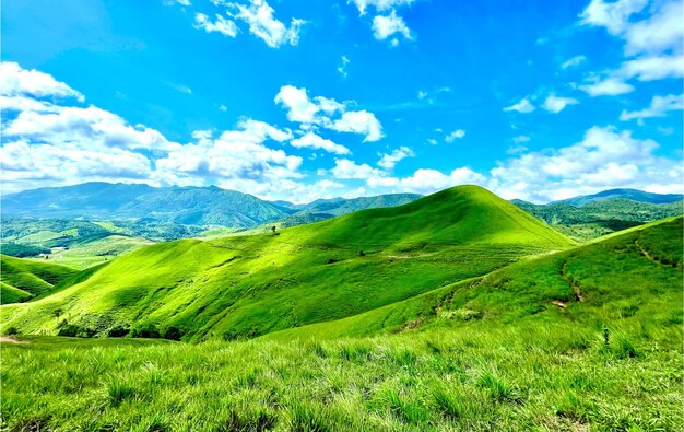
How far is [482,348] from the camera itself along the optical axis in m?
6.64

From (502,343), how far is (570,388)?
9.38 feet

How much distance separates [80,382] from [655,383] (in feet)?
29.2

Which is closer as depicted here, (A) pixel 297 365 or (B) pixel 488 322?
(A) pixel 297 365

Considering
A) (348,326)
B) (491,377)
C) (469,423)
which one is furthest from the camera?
(348,326)

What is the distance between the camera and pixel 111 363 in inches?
224

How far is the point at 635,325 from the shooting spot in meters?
7.13

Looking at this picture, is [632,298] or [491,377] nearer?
[491,377]

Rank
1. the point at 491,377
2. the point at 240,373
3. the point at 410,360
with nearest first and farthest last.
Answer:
the point at 491,377 < the point at 240,373 < the point at 410,360

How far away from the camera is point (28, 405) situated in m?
4.02

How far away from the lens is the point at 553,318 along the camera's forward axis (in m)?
33.1

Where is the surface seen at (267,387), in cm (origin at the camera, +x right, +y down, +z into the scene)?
(-122, 280, 485)

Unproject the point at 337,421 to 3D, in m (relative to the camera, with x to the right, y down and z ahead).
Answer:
(-0.06, 2.53, 3.66)

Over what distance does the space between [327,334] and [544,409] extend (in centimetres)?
6195

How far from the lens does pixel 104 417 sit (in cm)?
379

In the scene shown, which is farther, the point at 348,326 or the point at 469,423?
the point at 348,326

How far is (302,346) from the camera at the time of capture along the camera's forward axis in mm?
7551

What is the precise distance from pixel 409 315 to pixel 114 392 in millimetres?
54704

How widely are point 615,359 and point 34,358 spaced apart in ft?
37.0

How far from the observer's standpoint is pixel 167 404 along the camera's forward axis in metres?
4.10

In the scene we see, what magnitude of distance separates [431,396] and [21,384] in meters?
6.27

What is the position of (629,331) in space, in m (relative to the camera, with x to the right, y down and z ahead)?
(6.53, 2.63, 6.75)

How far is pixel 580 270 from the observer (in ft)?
149
